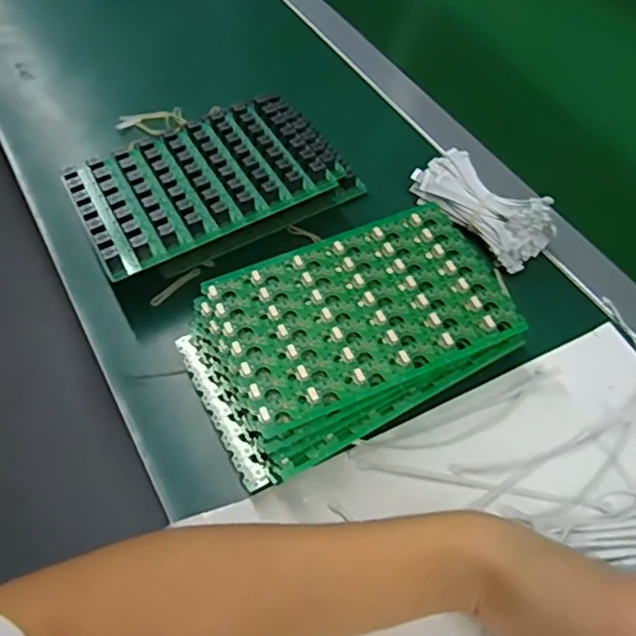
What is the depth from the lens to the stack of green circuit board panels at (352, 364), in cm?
41.4
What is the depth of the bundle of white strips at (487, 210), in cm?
48.6
